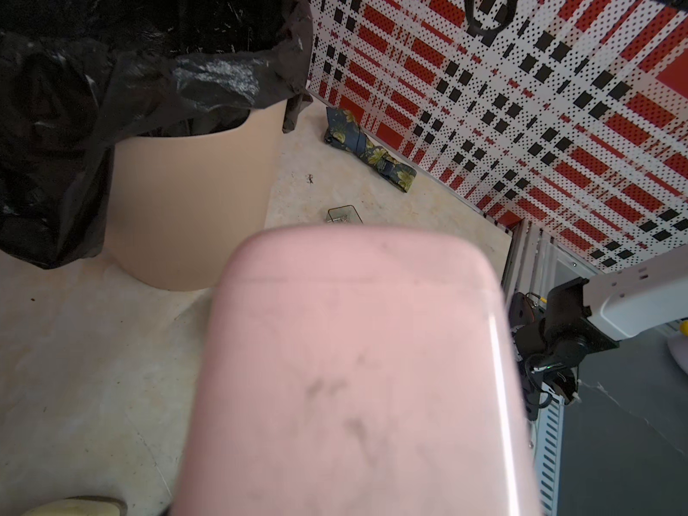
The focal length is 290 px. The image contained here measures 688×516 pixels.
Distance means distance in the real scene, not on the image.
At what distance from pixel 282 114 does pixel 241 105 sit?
0.318ft

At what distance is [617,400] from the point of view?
0.499 metres

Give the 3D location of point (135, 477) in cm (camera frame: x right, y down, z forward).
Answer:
(-20.3, 20.0, 28.6)

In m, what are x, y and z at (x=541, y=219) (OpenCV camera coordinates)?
(0.454, -0.082, 0.656)

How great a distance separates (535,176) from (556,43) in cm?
22.5

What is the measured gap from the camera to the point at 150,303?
362 mm

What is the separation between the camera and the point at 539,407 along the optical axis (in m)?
0.438

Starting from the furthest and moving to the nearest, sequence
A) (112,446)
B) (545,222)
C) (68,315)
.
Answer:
1. (545,222)
2. (68,315)
3. (112,446)

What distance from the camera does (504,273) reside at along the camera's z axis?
584mm

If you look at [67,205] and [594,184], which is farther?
[594,184]

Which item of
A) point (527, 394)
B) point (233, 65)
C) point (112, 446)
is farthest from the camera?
point (527, 394)

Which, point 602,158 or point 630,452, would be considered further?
point 602,158

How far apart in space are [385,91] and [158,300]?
59.1 centimetres

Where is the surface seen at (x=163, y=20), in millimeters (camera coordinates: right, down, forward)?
(-182, -224, 293)

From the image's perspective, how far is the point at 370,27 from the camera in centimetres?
58.5

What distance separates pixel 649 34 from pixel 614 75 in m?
0.055

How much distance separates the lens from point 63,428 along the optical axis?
0.289 metres

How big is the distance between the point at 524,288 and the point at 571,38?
1.305 ft

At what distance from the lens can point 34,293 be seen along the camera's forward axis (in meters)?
0.332

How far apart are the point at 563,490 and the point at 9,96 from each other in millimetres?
649

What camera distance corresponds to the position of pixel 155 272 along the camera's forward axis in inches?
12.95

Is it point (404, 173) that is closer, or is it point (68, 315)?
point (68, 315)

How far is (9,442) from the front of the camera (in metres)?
0.274
